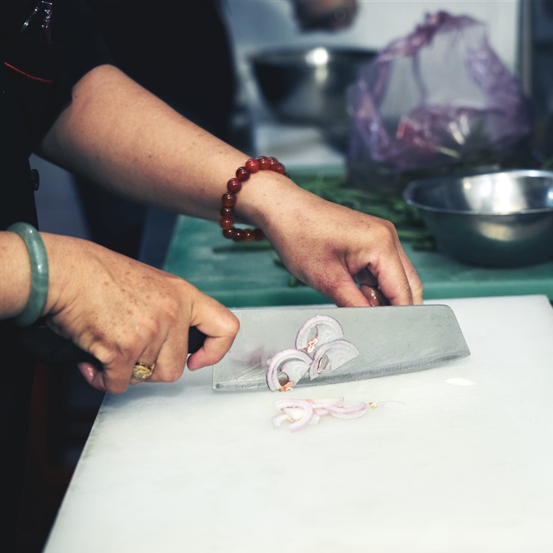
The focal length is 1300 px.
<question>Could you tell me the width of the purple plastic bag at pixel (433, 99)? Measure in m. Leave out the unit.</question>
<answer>0.217</answer>
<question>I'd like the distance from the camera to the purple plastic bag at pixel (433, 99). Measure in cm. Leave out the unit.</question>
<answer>168.3</answer>
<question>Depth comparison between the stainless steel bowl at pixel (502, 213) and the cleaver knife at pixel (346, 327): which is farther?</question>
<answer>stainless steel bowl</answer>
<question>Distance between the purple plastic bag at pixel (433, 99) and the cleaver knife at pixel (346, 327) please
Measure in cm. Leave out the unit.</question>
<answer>67.3</answer>
